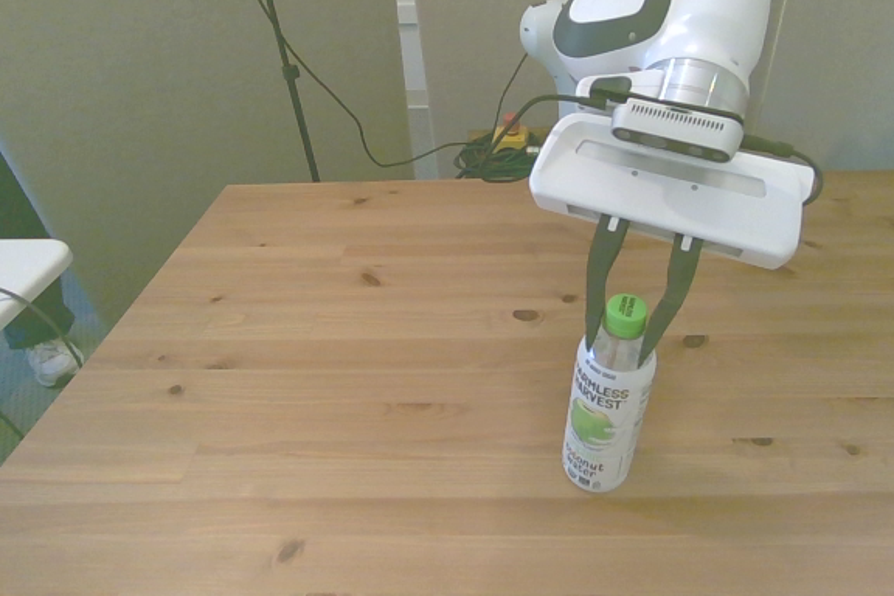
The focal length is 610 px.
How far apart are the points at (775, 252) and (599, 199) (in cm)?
12.7
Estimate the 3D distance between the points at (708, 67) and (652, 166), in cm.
8.3
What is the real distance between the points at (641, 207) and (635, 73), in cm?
13.3
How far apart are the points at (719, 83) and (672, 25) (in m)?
0.067
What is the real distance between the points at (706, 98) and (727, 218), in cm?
8.9
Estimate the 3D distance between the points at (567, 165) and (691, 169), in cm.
9.3
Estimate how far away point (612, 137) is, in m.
0.473
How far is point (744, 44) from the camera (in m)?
0.466
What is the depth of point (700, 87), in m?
0.447
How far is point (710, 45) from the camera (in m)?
0.460
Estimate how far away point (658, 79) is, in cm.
46.0
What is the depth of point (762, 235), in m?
0.425
